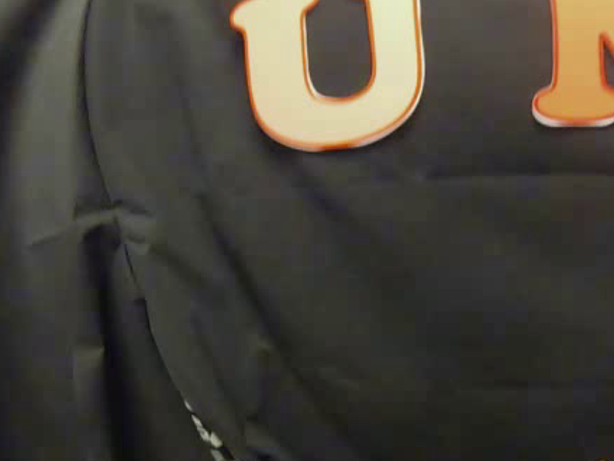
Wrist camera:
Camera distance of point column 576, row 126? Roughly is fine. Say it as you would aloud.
Fifty-two centimetres.
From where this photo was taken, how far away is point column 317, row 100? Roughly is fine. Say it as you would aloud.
Sixty-eight centimetres.
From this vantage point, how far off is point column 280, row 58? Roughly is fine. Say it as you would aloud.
Sixty-nine centimetres.
